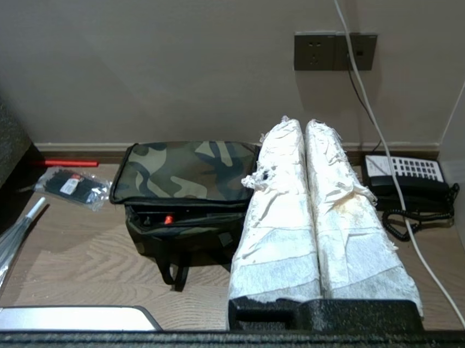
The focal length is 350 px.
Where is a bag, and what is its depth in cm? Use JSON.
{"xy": [182, 194], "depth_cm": 76.9}
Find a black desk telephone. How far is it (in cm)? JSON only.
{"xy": [429, 194], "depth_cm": 88.2}
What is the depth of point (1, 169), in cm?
89.1
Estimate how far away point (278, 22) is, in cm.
73.9
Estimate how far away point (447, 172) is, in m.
0.93
